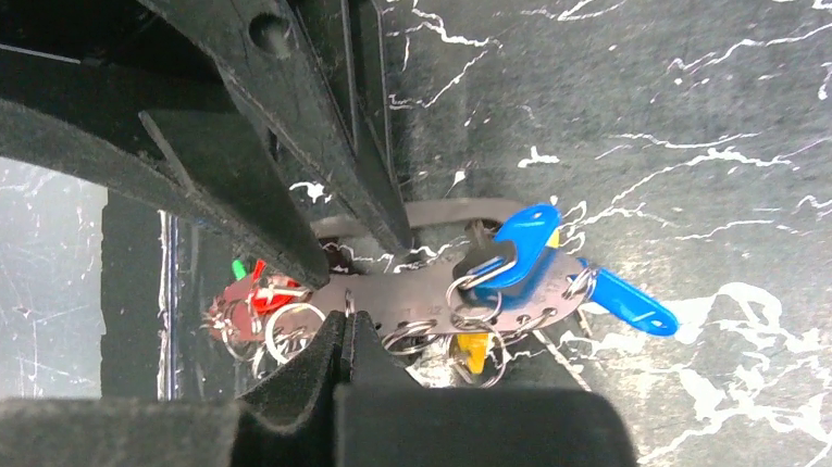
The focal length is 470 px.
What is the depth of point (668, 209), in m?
0.187
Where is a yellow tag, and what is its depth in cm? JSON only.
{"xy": [474, 342], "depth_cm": 16.9}
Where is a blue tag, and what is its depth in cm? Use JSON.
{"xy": [529, 227], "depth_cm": 16.9}
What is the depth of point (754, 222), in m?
0.177
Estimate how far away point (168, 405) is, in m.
0.033
